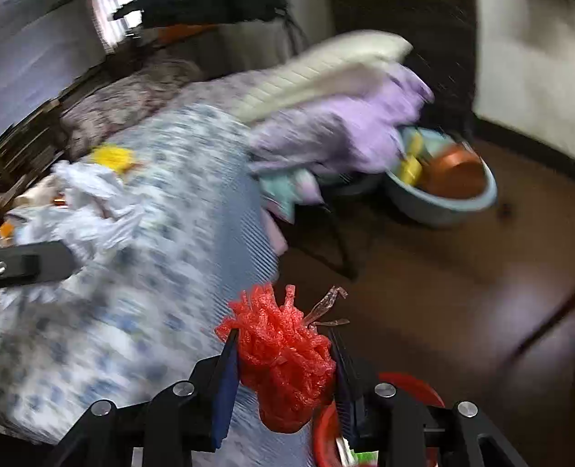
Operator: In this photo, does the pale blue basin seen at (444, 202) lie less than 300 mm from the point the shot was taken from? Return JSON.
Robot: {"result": false}
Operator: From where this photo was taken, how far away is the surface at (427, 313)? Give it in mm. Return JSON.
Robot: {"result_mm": 613}
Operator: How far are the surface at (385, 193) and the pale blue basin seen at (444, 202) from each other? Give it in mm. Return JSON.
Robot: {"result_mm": 285}
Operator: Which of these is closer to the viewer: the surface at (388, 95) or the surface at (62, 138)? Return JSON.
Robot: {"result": "surface at (388, 95)"}
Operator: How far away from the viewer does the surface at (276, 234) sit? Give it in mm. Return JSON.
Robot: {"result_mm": 629}
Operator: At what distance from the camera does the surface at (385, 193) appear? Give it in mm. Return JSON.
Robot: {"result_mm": 925}
